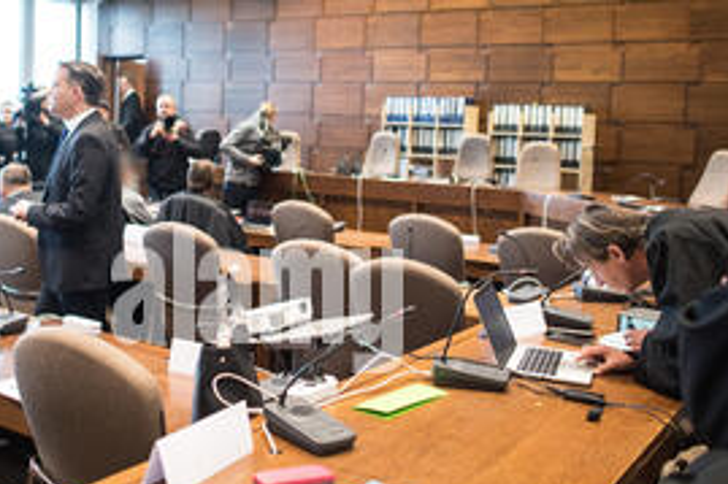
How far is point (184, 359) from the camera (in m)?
2.695
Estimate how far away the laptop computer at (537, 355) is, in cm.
260.2
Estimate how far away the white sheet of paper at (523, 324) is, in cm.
313.1
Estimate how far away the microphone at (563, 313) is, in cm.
306.8
